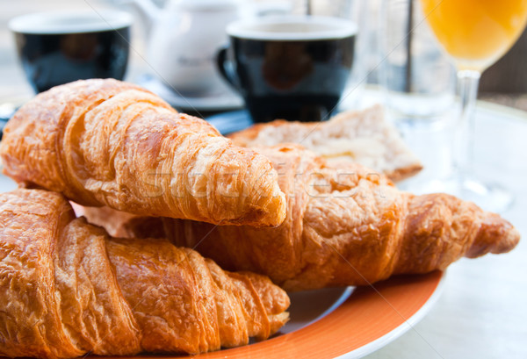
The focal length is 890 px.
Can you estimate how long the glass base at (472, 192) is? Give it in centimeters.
6.1 cm

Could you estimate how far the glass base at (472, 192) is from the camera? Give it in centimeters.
59.1 cm

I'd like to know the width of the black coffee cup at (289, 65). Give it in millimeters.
95 mm

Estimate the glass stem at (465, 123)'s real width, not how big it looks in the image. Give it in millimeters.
11 mm

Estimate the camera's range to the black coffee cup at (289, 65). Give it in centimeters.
62.3 cm

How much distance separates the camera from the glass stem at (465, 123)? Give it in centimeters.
61.0 cm

